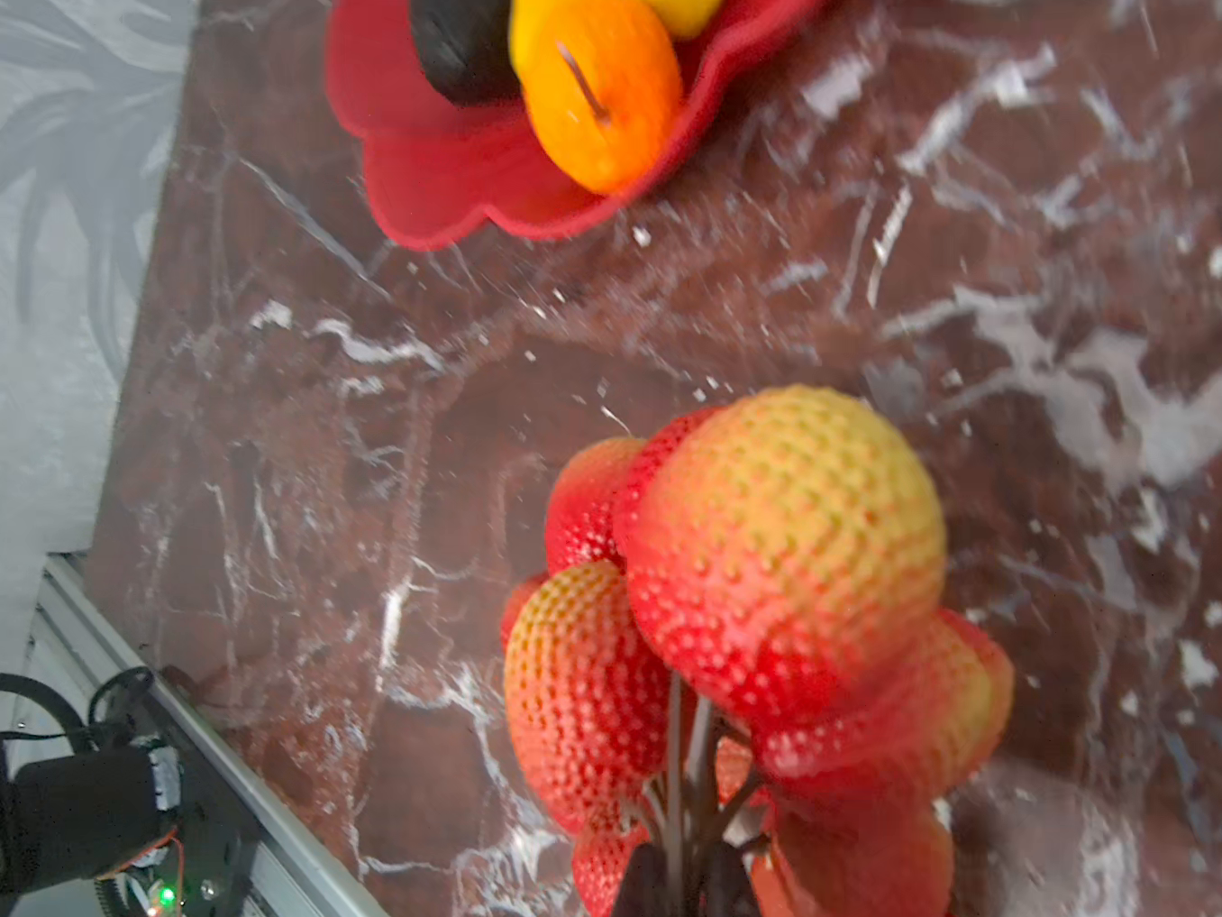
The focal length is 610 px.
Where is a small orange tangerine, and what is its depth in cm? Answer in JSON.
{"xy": [600, 77], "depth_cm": 17.8}
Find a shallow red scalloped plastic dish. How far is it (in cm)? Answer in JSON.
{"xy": [456, 167], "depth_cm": 25.2}
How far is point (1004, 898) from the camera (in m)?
0.155
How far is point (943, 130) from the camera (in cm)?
17.7
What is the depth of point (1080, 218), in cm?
15.8
